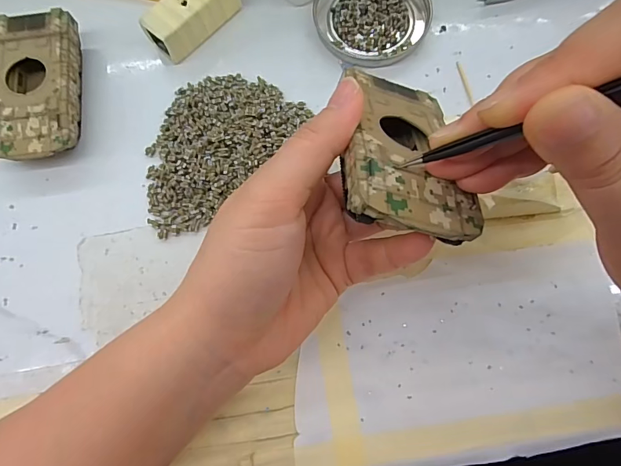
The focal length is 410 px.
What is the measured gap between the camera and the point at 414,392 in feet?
0.739

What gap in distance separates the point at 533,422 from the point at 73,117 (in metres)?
0.318

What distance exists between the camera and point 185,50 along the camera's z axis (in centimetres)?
27.8

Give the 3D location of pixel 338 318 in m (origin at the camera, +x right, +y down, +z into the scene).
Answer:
(0.016, 0.048, 0.235)

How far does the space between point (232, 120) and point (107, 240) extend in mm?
106

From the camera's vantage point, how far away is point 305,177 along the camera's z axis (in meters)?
0.149

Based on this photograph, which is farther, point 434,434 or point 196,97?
point 196,97

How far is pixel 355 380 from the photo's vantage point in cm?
22.7

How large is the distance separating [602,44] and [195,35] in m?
0.248

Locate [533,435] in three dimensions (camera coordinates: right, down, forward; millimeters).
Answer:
(120, 108, 219)

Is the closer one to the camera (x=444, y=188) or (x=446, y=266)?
(x=444, y=188)

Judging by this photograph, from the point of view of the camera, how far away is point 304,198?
0.496ft

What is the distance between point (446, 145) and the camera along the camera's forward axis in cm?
13.3

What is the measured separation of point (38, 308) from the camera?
0.806 ft

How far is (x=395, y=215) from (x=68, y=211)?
218 millimetres

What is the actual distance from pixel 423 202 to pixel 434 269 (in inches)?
4.29

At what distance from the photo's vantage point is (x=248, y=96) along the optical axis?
0.270m

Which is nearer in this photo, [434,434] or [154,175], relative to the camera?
[434,434]

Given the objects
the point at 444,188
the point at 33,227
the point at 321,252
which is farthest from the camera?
the point at 33,227

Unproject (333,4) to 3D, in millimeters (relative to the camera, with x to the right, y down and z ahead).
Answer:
(17, -161, 285)

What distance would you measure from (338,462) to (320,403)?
0.031m

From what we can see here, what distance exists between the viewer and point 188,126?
263mm

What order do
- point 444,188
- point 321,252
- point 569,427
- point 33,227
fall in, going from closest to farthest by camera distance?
1. point 444,188
2. point 321,252
3. point 569,427
4. point 33,227
